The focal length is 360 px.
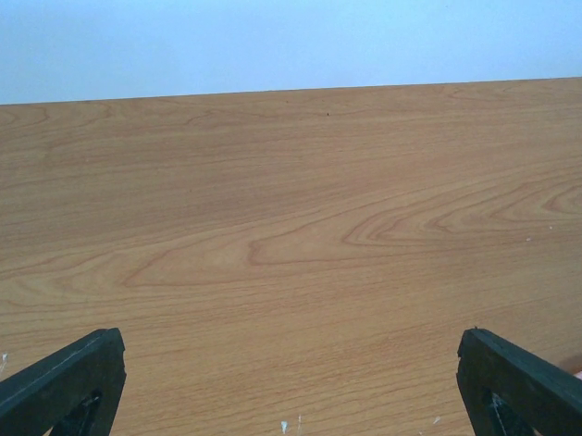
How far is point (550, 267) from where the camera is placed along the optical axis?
0.365 metres

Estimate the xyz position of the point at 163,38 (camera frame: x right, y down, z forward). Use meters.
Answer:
(-0.125, -0.175, 0.351)

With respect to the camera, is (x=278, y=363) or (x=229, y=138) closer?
(x=278, y=363)

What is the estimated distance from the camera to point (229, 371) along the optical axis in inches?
11.06

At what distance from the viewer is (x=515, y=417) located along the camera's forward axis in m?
0.078

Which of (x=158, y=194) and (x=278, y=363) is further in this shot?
(x=158, y=194)

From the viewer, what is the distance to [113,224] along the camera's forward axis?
324mm

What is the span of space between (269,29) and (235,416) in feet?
1.159

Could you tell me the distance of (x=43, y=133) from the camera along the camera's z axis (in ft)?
1.173

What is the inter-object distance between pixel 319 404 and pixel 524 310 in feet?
0.705

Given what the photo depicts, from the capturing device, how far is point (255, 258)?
1.073 feet

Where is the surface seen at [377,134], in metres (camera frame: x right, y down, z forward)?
(0.100, -0.095, 0.417)

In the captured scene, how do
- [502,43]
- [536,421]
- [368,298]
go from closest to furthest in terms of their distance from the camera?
[536,421]
[368,298]
[502,43]

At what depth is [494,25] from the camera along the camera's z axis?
0.416m

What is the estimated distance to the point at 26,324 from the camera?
27.7cm

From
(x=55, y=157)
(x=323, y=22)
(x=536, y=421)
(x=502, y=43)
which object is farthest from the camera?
(x=502, y=43)

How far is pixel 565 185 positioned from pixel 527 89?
156mm

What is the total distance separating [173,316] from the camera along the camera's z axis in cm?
29.5

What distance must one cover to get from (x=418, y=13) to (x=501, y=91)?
184 millimetres

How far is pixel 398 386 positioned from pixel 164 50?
0.380 meters

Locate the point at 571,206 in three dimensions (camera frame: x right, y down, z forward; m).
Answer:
(0.316, -0.012, 0.406)

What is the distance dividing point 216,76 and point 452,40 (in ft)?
0.913

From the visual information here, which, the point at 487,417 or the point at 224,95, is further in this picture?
the point at 224,95
